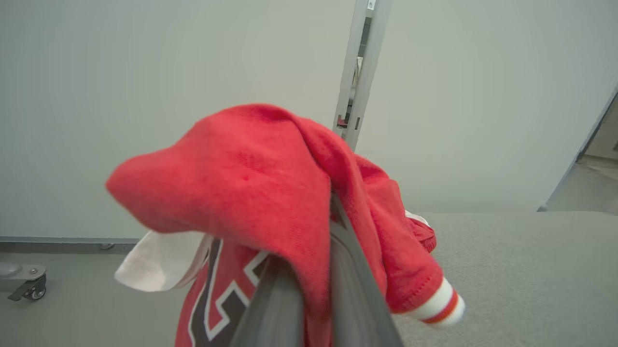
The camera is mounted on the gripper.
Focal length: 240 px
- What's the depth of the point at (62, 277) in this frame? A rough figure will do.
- About 60 centimetres
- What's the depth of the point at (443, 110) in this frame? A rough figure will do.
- About 69 centimetres
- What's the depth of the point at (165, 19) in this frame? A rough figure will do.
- About 48 centimetres
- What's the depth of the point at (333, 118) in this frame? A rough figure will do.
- About 65 centimetres
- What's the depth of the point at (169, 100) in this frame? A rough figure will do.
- About 56 centimetres
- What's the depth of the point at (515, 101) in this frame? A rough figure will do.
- About 72 centimetres
